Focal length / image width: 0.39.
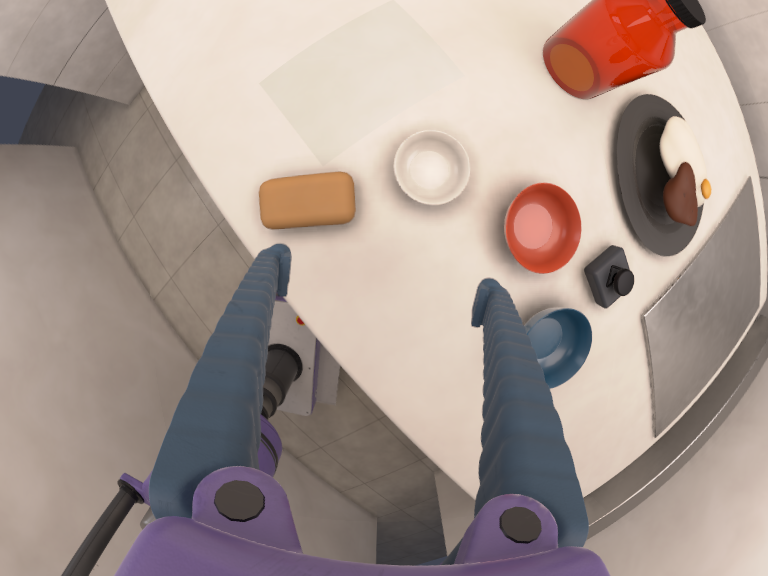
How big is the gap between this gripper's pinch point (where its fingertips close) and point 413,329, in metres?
0.219

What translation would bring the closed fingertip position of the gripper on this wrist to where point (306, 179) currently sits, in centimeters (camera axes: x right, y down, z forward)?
(-11.1, -15.0, 9.7)

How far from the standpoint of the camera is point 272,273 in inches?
8.17

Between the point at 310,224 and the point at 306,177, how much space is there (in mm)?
70

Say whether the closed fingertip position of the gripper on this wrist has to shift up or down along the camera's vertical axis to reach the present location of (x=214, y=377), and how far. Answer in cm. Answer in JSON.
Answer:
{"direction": "down", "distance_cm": 3.3}

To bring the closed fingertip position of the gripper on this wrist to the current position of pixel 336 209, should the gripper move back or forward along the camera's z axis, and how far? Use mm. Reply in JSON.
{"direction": "forward", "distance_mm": 106}

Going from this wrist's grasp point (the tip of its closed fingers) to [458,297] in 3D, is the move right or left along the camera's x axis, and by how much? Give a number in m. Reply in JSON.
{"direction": "right", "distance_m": 0.125}

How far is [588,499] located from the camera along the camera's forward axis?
27.79 inches

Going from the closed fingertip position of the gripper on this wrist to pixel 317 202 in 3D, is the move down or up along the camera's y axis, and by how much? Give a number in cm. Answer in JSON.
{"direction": "up", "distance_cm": 11.6}

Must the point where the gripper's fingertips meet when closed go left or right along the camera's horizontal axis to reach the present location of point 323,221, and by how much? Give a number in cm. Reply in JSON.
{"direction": "left", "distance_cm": 8.7}

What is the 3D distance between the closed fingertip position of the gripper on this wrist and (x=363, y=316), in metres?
0.202

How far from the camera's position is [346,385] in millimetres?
1514

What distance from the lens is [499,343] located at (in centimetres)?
15.1

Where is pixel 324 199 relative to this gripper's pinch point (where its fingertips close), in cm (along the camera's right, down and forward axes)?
(-8.4, -12.0, 10.2)

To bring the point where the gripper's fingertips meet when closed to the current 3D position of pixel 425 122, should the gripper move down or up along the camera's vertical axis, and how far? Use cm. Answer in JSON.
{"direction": "up", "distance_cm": 25.1}

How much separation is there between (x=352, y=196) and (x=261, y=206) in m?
0.139

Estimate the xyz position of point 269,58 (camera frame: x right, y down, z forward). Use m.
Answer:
(-0.194, -0.390, 0.373)

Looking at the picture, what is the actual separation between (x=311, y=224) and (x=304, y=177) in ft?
0.233

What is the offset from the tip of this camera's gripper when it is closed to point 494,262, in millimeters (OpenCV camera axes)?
(184, -36, 167)

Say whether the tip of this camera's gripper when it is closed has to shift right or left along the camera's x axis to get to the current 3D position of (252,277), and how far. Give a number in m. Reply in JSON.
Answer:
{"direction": "left", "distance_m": 0.087}
